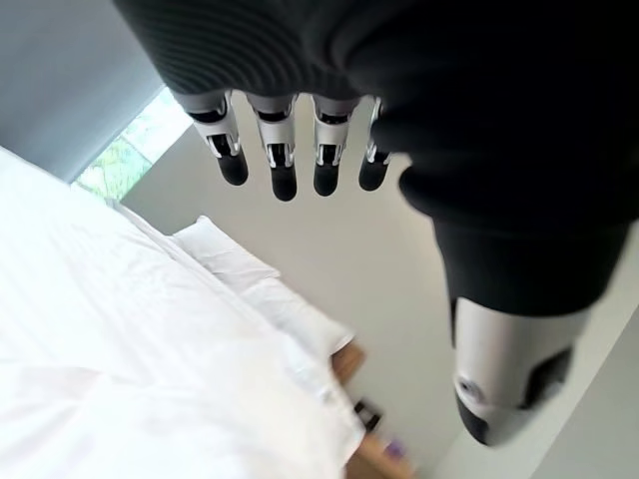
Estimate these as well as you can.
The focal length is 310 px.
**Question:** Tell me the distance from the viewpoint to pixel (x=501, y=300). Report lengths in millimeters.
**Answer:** Approximately 66 millimeters.

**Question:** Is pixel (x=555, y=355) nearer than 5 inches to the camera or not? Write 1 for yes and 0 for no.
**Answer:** 1

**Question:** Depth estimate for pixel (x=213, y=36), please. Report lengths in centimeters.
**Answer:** It's roughly 6.2 centimeters from the lens.

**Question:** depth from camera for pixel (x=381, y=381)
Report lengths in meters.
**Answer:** Somewhere near 1.247 meters.

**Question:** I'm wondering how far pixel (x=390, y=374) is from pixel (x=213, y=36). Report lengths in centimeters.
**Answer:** That's roughly 132.7 centimeters.

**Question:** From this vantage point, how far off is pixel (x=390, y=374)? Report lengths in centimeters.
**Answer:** I'd estimate 125.3 centimeters.

